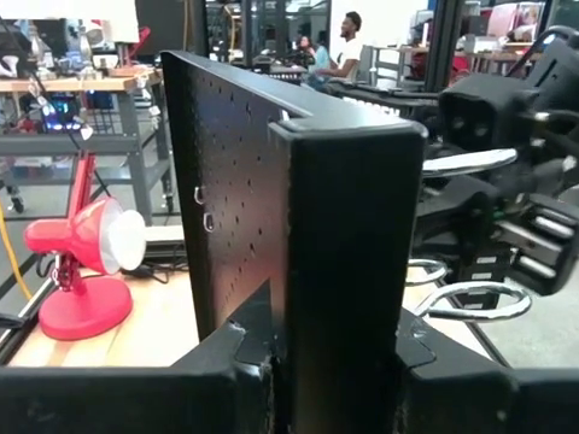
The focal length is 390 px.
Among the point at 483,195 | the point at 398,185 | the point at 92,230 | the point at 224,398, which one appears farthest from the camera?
the point at 92,230

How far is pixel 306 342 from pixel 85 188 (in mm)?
602

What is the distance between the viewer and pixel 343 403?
0.227 feet

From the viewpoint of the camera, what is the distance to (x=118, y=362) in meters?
0.51

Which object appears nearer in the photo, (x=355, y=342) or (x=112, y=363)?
(x=355, y=342)

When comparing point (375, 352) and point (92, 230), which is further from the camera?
point (92, 230)

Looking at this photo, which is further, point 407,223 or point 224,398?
point 407,223

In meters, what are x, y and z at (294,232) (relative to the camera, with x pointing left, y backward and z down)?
(-0.001, -0.059, 0.002)

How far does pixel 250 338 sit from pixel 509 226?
23.8cm

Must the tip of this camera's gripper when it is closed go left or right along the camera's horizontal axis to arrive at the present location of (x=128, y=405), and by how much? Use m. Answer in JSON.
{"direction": "left", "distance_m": 0.023}

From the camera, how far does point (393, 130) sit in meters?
0.06

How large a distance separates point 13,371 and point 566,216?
270 millimetres

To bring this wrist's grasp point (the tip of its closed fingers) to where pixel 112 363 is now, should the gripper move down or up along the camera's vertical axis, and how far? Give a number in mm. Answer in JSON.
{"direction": "down", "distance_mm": 175}

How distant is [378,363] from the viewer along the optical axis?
0.219 feet

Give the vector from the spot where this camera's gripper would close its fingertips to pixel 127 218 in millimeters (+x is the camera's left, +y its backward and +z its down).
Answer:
(234, -428, -17)

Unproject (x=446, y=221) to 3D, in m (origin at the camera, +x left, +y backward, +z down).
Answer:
(-0.104, -0.259, 0.003)

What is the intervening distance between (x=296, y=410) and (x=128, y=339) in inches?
21.62

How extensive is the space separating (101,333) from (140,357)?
8.3cm

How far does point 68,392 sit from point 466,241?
0.27 metres

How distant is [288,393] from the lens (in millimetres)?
68

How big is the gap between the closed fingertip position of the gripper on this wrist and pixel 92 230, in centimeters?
48.1

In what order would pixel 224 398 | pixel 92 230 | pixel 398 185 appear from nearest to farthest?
pixel 224 398 < pixel 398 185 < pixel 92 230

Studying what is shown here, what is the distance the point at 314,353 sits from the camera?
0.213 feet

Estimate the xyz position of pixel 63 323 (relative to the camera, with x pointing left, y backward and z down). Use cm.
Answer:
(32.0, -54.1, 15.1)

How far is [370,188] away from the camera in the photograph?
0.06 meters

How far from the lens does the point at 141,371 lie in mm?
34

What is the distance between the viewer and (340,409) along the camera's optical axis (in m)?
0.07
